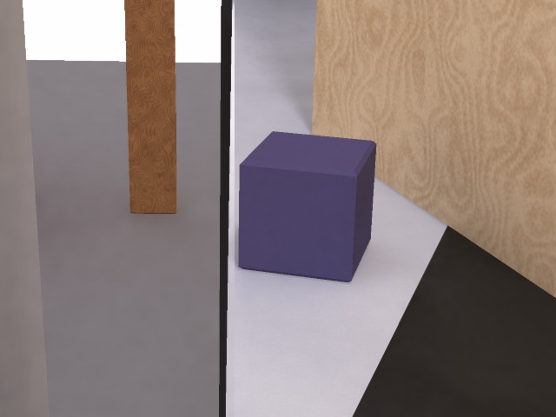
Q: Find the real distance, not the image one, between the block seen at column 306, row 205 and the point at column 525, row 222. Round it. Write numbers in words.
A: three inches
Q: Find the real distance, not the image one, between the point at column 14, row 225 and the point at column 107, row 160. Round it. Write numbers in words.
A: ninety-eight inches
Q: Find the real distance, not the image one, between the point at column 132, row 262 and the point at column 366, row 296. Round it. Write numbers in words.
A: eighty-nine inches
